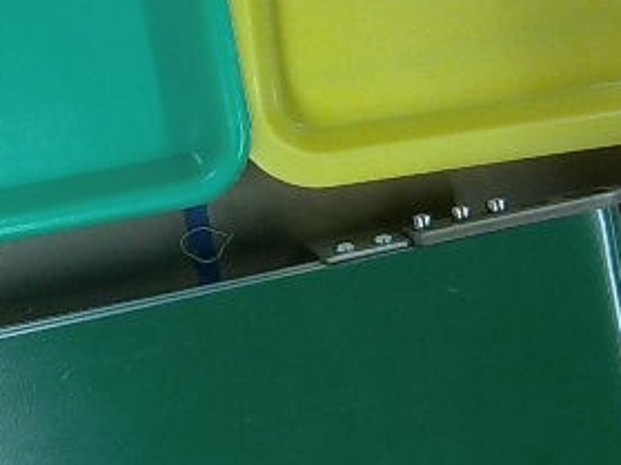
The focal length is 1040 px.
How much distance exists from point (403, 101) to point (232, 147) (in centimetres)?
8.4

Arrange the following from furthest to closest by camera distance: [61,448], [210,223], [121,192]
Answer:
[210,223], [121,192], [61,448]

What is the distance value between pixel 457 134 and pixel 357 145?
4.0 cm

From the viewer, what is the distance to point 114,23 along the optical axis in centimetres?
43.3

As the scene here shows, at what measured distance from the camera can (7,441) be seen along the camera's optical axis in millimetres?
381

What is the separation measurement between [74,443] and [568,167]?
0.792ft

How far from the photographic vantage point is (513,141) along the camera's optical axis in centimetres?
43.4

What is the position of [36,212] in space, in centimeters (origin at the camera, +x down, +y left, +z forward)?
(-0.8, 11.3, 41.8)

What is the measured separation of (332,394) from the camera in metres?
0.394

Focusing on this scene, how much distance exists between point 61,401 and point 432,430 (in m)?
0.141

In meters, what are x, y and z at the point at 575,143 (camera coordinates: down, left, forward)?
(-0.036, -0.106, 0.437)

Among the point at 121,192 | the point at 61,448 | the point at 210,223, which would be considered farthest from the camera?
the point at 210,223

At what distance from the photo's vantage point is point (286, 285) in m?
0.388

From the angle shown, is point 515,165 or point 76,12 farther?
point 515,165

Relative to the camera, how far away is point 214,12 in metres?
0.412

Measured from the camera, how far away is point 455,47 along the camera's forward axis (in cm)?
45.4

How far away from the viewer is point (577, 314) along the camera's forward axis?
1.321 ft

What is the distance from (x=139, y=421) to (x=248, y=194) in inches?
4.57

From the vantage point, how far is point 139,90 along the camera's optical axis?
43.7cm

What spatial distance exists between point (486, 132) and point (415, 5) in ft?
0.211

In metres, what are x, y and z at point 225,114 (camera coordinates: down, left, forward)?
(-0.047, 0.034, 0.415)

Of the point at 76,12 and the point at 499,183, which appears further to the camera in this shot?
the point at 499,183

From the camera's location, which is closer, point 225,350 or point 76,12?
point 225,350
